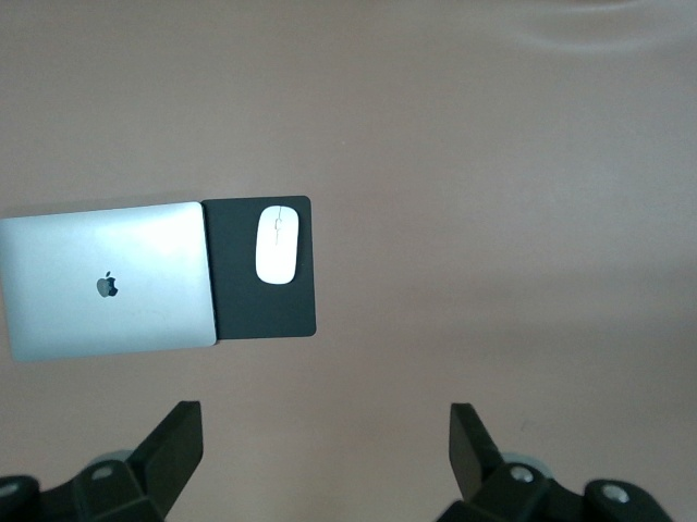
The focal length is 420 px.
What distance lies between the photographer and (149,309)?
24.26 inches

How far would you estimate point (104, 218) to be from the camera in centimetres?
60.5

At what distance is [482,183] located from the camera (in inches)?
24.51

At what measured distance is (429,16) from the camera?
0.61 metres

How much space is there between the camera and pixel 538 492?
9.9cm

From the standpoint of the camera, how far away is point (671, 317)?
2.095 ft

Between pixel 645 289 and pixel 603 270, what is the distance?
0.07 meters

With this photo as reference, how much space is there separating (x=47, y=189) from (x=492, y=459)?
71.0 centimetres

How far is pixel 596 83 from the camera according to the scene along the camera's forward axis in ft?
2.03

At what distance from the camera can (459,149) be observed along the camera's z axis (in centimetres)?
61.9

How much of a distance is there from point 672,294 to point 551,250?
0.656 feet

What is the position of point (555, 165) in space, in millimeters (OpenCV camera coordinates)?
(303, -149, 623)

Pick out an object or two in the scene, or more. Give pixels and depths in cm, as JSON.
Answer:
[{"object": "white mouse", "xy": [277, 245], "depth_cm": 61.2}, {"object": "closed silver laptop", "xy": [107, 281], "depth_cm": 61.2}, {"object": "brown table", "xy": [523, 163], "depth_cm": 62.2}]

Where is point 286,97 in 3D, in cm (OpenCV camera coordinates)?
(-9.4, -24.4, 61.0)

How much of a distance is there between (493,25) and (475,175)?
219 millimetres
